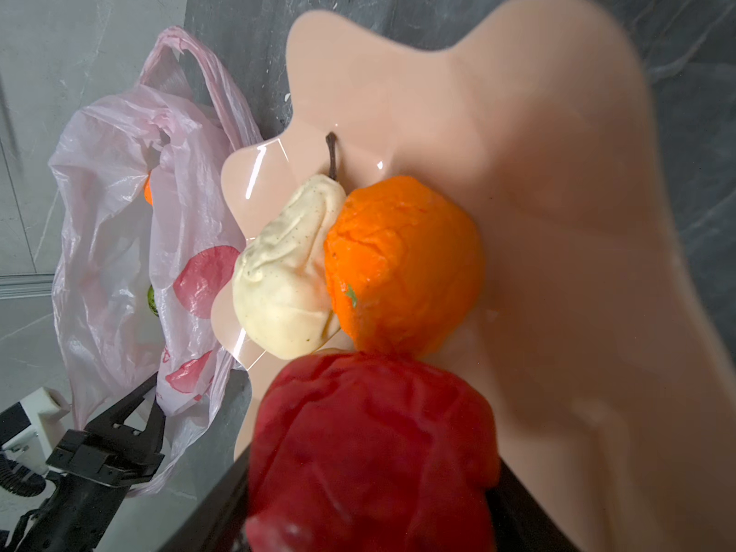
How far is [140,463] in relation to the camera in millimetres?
310

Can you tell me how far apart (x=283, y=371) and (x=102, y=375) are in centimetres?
44.4

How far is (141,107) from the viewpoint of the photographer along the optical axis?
239 mm

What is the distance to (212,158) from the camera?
0.772 feet

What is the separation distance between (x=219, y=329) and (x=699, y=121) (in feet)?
0.831

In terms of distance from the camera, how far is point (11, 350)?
68.0 cm

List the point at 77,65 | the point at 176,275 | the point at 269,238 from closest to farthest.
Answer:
the point at 269,238, the point at 176,275, the point at 77,65

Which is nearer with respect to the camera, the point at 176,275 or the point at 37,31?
the point at 176,275

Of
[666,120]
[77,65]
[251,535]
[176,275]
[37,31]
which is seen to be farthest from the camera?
[77,65]

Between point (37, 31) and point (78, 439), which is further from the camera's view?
point (37, 31)

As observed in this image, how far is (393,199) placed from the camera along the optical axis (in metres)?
0.110

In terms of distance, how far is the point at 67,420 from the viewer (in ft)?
1.151

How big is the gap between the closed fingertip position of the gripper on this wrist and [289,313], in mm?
66

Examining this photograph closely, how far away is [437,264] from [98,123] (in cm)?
31.4

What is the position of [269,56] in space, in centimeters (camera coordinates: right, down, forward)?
(-8.8, -18.4, 27.8)

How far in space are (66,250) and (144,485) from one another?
0.807ft

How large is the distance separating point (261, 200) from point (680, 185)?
18.6 centimetres

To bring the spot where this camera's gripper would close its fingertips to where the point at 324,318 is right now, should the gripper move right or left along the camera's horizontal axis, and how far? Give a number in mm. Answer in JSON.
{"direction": "left", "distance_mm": 20}

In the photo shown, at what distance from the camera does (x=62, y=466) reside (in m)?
0.280

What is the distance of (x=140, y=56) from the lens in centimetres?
50.3

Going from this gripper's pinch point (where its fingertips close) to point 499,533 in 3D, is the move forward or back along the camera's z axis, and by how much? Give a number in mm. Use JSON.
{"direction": "back", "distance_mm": 32}

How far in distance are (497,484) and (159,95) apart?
1.003 feet

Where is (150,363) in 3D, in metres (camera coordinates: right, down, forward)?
(-0.286, 0.107, 0.410)

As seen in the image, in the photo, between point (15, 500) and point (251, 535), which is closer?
point (251, 535)

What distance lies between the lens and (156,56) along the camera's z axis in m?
0.260

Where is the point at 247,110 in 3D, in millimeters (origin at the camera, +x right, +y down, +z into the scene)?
(-99, -128, 255)

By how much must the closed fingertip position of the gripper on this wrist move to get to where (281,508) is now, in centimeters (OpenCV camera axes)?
(-1.7, -0.9, -3.4)
